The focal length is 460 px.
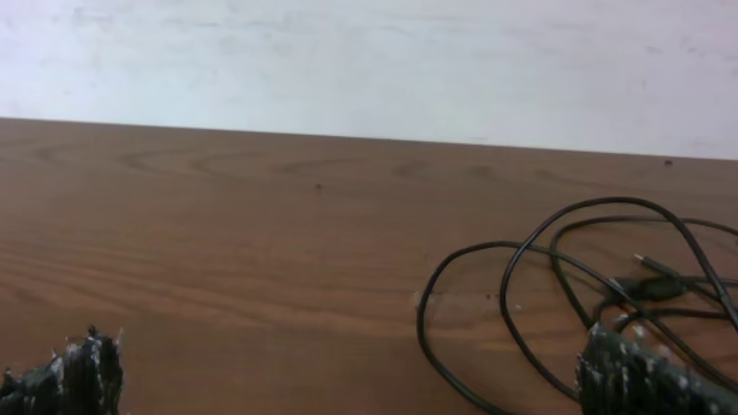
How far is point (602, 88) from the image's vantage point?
572 millimetres

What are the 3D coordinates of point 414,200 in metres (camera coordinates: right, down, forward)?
(0.046, -0.007, 0.483)

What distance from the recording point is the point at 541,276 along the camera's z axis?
0.384 metres

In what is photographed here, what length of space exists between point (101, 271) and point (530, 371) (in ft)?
1.089

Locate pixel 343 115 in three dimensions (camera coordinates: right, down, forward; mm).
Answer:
(-34, -121, 602)

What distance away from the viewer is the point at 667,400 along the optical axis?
71 millimetres

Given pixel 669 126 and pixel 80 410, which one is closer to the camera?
pixel 80 410

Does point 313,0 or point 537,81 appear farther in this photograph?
point 537,81

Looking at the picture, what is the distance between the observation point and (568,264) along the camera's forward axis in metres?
0.403

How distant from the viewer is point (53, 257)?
1.220 feet

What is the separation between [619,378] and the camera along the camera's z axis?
0.081 m

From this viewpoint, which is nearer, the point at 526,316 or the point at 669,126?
the point at 526,316

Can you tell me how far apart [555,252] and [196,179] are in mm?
372

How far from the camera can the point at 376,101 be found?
0.592m

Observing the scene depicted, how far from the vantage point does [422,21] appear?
1.781ft

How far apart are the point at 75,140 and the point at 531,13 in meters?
0.583

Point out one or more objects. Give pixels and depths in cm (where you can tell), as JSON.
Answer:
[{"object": "black cable", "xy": [419, 315]}, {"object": "small plug", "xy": [659, 288], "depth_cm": 37.0}]

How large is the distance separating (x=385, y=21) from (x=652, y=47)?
1.012 ft
